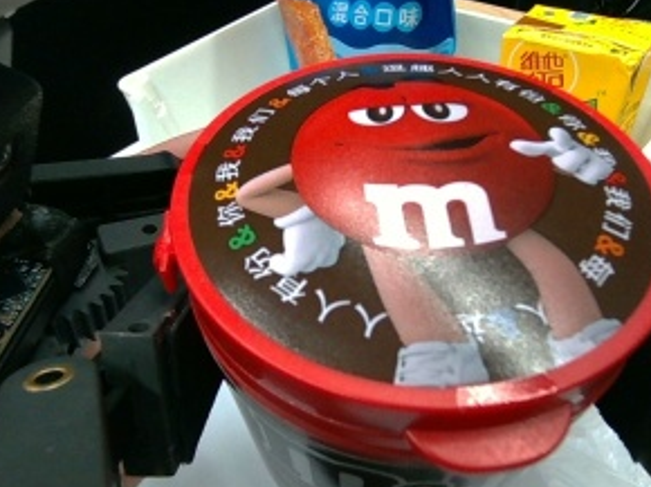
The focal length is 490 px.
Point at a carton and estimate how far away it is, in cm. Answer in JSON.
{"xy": [589, 52], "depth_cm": 21.3}
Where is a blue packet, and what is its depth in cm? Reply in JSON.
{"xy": [344, 21], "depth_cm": 29.0}
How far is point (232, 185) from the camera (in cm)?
7.2
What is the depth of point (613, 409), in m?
0.08
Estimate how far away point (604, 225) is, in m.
0.07
